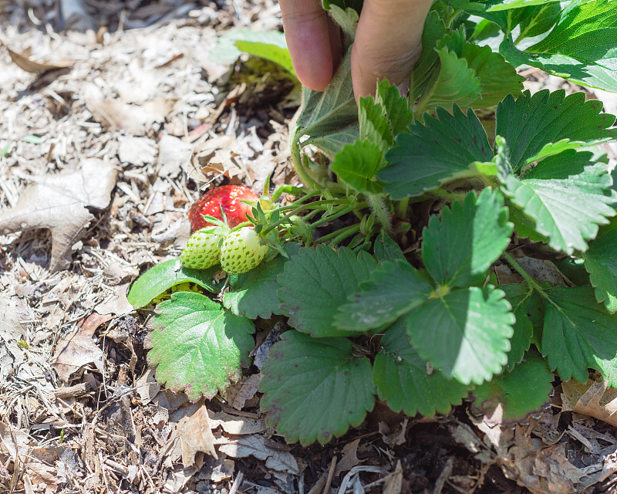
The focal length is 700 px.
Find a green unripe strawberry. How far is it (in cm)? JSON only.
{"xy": [241, 251], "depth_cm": 23.1}
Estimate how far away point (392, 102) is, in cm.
21.2
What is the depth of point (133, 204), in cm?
30.6
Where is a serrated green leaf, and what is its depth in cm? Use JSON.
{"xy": [315, 388], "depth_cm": 21.3}
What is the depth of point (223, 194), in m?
0.260
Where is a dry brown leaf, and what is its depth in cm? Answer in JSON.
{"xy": [259, 452], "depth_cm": 23.0}
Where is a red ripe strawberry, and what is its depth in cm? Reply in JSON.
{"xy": [224, 201], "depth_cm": 25.7}
